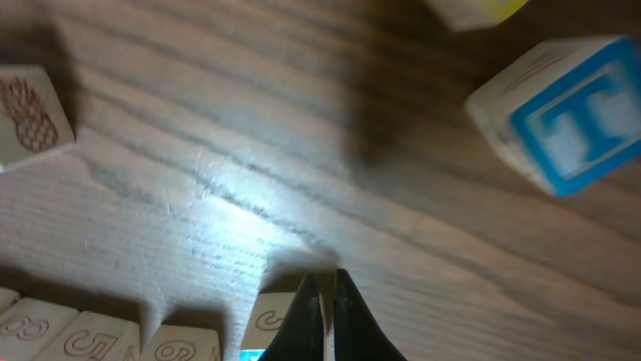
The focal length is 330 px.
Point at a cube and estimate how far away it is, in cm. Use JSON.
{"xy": [555, 111], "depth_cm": 8.1}
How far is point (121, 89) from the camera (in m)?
0.12
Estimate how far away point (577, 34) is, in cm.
10.1
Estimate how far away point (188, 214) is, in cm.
13.6
